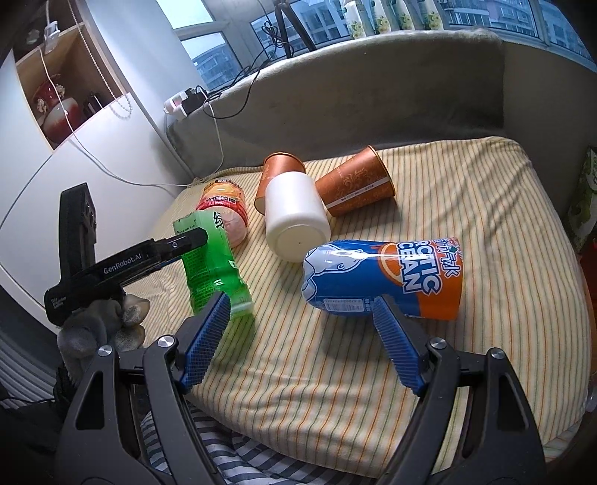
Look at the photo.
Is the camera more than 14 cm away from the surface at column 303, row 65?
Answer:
Yes.
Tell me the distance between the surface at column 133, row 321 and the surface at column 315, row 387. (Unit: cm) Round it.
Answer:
~17 cm.
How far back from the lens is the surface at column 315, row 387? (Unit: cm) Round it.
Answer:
~16 cm.
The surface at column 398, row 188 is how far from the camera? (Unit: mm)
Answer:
~284 mm.
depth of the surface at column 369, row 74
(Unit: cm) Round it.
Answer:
~31 cm.
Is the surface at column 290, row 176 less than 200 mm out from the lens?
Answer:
No.
